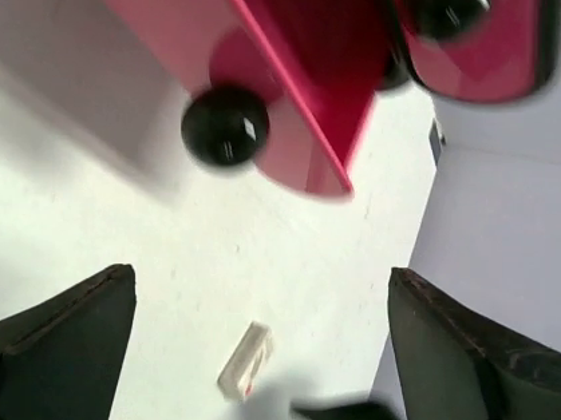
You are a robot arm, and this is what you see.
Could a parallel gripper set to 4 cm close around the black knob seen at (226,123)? Yes.
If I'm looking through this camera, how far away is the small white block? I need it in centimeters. 41.2
